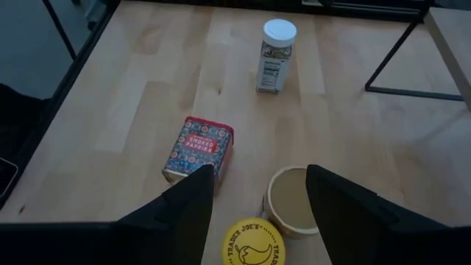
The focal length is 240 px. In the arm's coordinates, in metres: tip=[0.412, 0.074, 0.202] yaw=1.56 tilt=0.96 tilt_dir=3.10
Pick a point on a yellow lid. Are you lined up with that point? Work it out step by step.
Yellow lid: pixel (254, 245)
Going straight down, the gripper lands at: (245, 224)
Offset right in the picture ≈ 0.006 m
Offset up in the picture ≈ -0.015 m
Picture right, in the arm's axes = (cos(yaw), sin(yaw)) = (cos(1.56), sin(1.56)) = (0.011, 1.000)
Picture up, in the arm's axes = (-sin(yaw), cos(yaw)) = (-1.000, 0.011)
Move = offset right · picture right + offset up · picture up = 0.006 · (0.011, 1.000) + (-0.015) · (-1.000, 0.011) = (0.015, 0.006) m
Goal = tip + move = (0.412, 0.074) + (0.015, 0.006) = (0.427, 0.080) m
Distance to move = √(0.015² + 0.006²) = 0.016 m
Lined up (within 0.02 m)? 0.016 < 0.02, so yes
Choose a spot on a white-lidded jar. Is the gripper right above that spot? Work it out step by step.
White-lidded jar: pixel (280, 30)
Going straight down, the gripper lands at: (245, 224)
Offset right in the picture ≈ 0.048 m
Offset up in the picture ≈ 0.246 m
Picture right, in the arm's axes = (cos(yaw), sin(yaw)) = (cos(1.56), sin(1.56)) = (0.011, 1.000)
Picture up, in the arm's axes = (-sin(yaw), cos(yaw)) = (-1.000, 0.011)
Move = offset right · picture right + offset up · picture up = 0.048 · (0.011, 1.000) + 0.246 · (-1.000, 0.011) = (-0.245, 0.051) m
Goal = tip + move = (0.412, 0.074) + (-0.245, 0.051) = (0.167, 0.125) m
Distance to move = √((-0.245)² + 0.051²) = 0.250 m
Lined up (within 0.02 m)? 0.250 ≥ 0.02, so no
